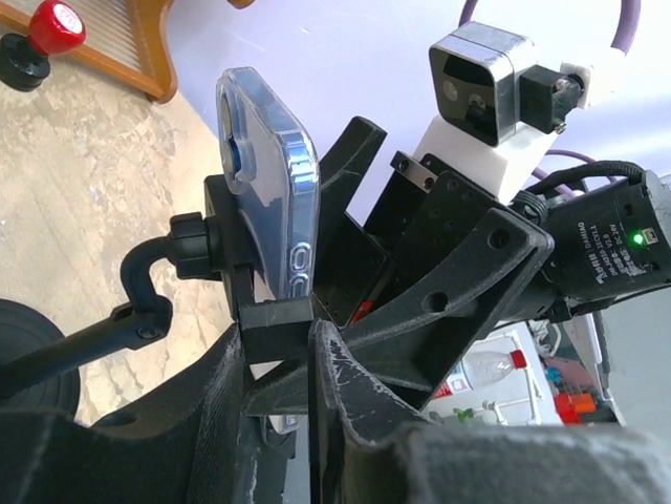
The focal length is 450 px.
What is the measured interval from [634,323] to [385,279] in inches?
130.06

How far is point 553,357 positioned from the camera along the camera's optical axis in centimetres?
289.6

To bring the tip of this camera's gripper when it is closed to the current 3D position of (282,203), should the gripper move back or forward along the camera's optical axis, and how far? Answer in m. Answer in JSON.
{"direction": "back", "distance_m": 0.021}

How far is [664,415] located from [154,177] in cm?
299.3

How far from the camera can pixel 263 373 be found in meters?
0.16

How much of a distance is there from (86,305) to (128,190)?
0.447 ft

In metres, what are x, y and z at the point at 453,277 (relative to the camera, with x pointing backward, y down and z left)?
(-0.171, 0.010, -0.044)

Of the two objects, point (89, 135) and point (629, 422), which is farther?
point (629, 422)

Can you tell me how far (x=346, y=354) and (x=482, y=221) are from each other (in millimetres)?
88

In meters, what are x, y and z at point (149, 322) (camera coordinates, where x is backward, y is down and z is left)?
(-0.190, 0.031, 0.081)

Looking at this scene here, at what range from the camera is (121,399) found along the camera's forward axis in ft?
1.11

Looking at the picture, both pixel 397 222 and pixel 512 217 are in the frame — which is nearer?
pixel 512 217

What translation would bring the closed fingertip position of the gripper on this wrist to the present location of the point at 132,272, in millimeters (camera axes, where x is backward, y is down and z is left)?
(-30, -18, 65)

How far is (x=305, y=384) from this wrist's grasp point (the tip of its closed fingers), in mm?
31

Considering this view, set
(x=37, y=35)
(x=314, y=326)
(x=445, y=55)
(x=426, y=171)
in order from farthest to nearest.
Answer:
(x=37, y=35)
(x=426, y=171)
(x=445, y=55)
(x=314, y=326)

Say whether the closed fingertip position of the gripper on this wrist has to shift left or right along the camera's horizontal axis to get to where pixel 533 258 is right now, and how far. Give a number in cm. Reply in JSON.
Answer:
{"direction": "right", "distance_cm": 8.9}

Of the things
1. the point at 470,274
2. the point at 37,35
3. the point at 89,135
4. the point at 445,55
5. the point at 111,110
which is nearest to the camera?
the point at 470,274

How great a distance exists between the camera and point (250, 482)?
42.0 cm

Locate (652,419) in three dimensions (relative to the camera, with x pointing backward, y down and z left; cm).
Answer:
(-252.3, 90.6, -171.2)

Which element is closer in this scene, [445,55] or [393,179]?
[445,55]

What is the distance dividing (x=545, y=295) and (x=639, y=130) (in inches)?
21.03

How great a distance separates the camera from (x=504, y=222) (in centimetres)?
16.9

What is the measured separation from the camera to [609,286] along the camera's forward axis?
232 millimetres

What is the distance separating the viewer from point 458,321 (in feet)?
0.60

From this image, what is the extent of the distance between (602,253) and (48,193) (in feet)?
1.26

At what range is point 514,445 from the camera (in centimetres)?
3.3

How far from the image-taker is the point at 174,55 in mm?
608
